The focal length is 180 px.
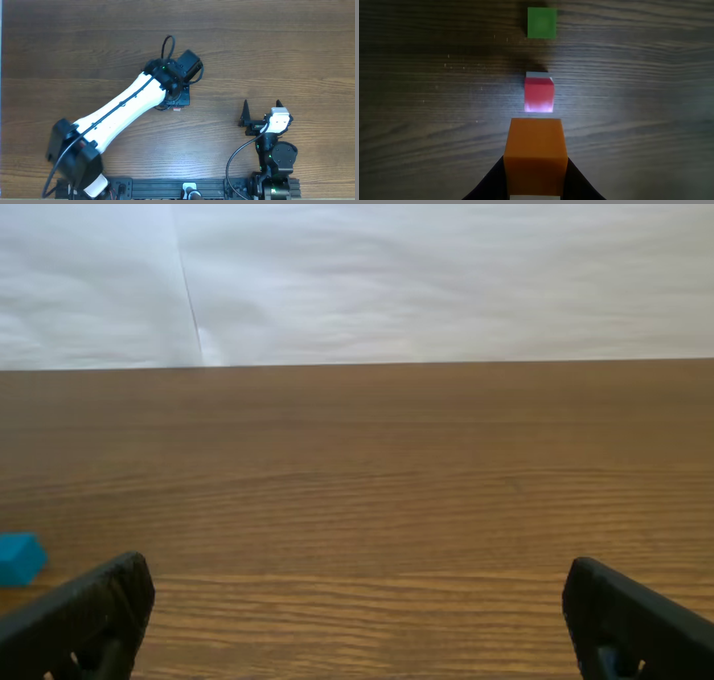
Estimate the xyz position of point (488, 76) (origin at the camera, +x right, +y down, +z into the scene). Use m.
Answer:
(-0.049, -0.026, 0.199)

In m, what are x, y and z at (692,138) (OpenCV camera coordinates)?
(0.215, 0.051, 0.240)

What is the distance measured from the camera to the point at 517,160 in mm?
72

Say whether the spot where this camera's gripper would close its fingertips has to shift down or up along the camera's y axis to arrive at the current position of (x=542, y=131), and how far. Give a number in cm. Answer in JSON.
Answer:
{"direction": "up", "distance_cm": 2.1}

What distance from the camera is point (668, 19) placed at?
0.620 feet

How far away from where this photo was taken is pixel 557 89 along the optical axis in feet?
0.683

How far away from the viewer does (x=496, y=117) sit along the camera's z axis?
216mm

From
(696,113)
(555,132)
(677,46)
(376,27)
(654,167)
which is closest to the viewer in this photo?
(555,132)

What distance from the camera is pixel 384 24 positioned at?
0.580 feet

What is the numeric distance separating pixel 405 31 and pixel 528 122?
0.570ft

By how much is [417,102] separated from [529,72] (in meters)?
0.134

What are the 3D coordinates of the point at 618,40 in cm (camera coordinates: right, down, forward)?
(9.4, -6.5, 19.4)

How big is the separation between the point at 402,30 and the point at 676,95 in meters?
0.317

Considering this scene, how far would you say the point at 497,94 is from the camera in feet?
0.678

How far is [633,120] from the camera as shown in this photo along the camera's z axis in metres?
0.226

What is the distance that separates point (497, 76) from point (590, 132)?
0.134m

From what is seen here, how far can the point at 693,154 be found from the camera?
0.249 m

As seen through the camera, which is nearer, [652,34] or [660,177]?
[652,34]

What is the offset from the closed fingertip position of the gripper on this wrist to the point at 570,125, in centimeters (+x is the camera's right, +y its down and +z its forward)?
(4.7, -0.4, 12.8)

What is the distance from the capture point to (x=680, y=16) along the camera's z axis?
189mm

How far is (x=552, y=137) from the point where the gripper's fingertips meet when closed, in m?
0.026

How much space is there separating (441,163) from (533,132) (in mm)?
203

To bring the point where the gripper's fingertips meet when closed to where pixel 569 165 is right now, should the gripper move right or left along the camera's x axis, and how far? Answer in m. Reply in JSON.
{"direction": "right", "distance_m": 0.017}

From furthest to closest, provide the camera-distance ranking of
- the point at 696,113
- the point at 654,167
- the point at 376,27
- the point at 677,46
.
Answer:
the point at 654,167 → the point at 696,113 → the point at 677,46 → the point at 376,27

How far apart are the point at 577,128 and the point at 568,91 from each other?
0.167 feet

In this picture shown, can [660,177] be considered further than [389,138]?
Yes
